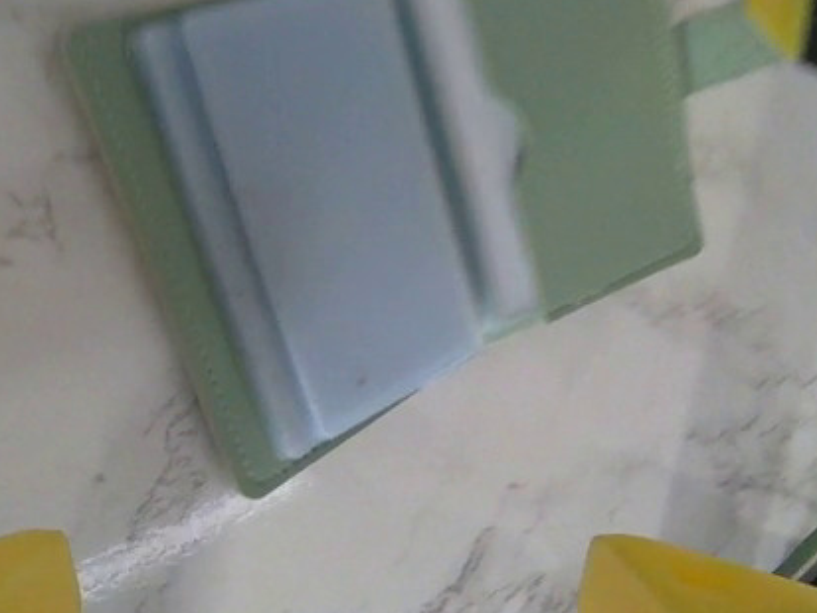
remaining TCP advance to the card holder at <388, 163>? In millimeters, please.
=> 109 mm.
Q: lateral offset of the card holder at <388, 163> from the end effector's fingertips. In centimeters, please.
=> 1.3 cm to the right.
